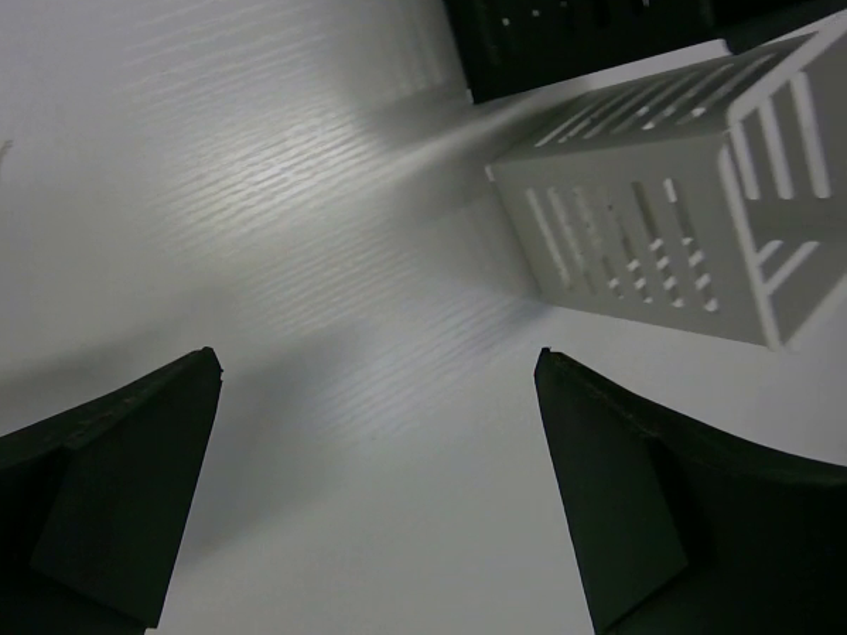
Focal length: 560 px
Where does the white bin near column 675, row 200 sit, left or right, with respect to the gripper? right
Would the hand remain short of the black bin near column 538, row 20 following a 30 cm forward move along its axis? nope
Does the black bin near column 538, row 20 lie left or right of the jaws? right
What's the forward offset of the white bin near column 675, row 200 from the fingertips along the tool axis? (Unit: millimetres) 49 mm
